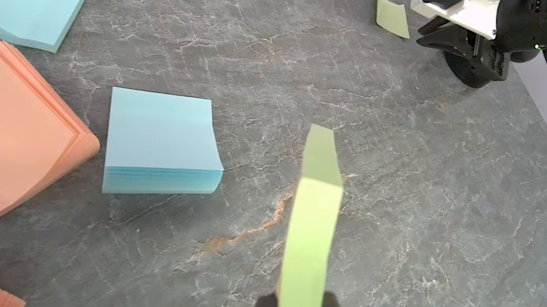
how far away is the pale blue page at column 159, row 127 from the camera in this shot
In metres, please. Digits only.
0.258
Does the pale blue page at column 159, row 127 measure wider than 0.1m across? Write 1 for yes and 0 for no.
0
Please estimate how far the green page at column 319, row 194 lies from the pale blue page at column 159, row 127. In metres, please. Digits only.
0.209
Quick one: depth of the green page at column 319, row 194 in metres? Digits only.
0.076
